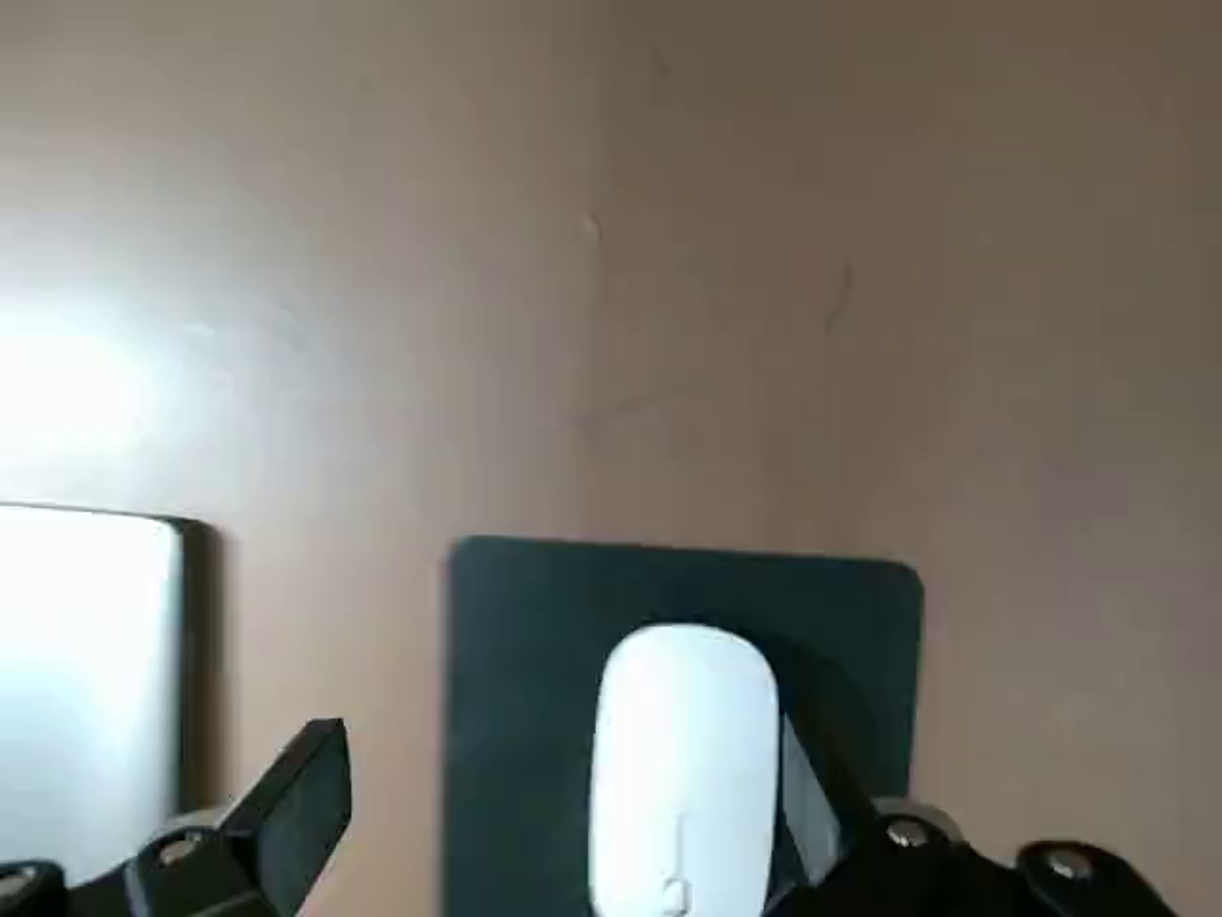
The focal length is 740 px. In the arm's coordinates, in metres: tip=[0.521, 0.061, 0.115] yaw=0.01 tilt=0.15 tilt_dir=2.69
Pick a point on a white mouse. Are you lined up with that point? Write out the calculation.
White mouse: at (684, 774)
Where the gripper would land: (630, 604)
Offset right in the picture ≈ 0.020 m
Offset up in the picture ≈ -0.048 m
Picture right, in the arm's axes = (cos(yaw), sin(yaw)) = (cos(0.01), sin(0.01)) = (1.000, 0.010)
Picture up, in the arm's axes = (-sin(yaw), cos(yaw)) = (-0.010, 1.000)
Move = offset right × picture right + offset up × picture up = 0.020 × (1.000, 0.010) + (-0.048) × (-0.010, 1.000) = (0.020, -0.048) m
Target = tip + move = (0.521, 0.061) + (0.020, -0.048) = (0.541, 0.013) m
Length of the move = √(0.020² + (-0.048)²) = 0.052 m
Lined up (within 0.02 m)? 0.052 ≥ 0.02, so no
